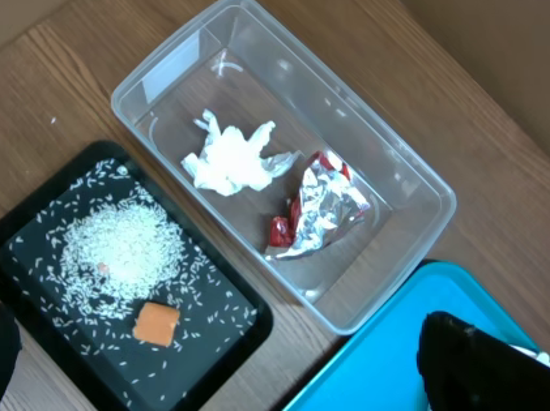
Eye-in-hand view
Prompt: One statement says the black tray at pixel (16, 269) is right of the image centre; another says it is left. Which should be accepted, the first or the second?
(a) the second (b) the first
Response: a

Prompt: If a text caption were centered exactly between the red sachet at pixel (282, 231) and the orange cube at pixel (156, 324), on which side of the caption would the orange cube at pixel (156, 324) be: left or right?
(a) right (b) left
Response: b

